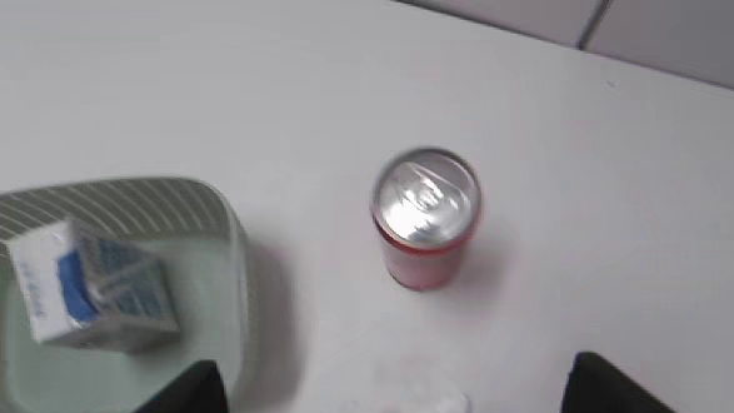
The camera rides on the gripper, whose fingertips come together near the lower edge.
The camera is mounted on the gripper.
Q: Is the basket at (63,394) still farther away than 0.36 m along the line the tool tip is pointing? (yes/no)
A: No.
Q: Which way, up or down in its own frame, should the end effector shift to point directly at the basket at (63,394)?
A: Down.
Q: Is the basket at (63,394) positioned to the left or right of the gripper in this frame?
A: left
